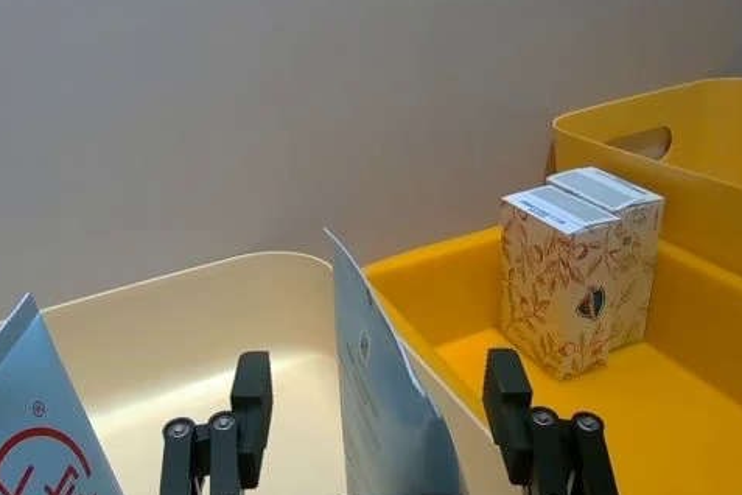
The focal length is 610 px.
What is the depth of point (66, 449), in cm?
15.3
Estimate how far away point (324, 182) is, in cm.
39.6
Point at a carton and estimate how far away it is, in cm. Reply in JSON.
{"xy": [557, 302], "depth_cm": 33.9}
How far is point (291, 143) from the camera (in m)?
0.377
